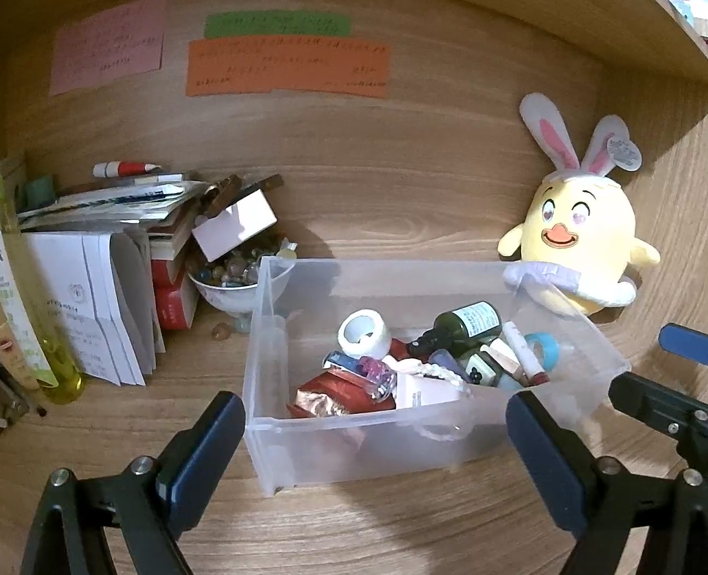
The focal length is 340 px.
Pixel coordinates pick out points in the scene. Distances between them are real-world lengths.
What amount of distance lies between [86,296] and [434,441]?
251mm

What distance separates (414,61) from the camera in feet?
0.985

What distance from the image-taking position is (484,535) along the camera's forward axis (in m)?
0.152

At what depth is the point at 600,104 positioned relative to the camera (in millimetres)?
338

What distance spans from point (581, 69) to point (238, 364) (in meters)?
0.556

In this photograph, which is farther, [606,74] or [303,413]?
[606,74]

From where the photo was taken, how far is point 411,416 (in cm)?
14.9

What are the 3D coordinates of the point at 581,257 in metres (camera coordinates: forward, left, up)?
(0.303, -0.243, 0.036)

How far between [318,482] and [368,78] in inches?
14.15

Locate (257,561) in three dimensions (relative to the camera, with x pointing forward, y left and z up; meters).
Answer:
(0.135, 0.057, -0.149)

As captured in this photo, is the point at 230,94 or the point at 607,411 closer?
the point at 607,411

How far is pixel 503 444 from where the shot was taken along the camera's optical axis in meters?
0.198

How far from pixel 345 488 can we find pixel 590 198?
0.367m

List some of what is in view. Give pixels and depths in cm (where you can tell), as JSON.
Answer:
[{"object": "yellow spray bottle", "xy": [19, 287]}, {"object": "clear plastic bin", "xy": [376, 449]}, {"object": "white tape roll", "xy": [364, 333], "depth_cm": 26.3}]

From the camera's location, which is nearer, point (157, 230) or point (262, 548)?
point (262, 548)

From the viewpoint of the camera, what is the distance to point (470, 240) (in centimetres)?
43.1

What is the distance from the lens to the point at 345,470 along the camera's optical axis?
17.6cm

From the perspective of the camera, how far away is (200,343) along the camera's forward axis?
0.287 meters
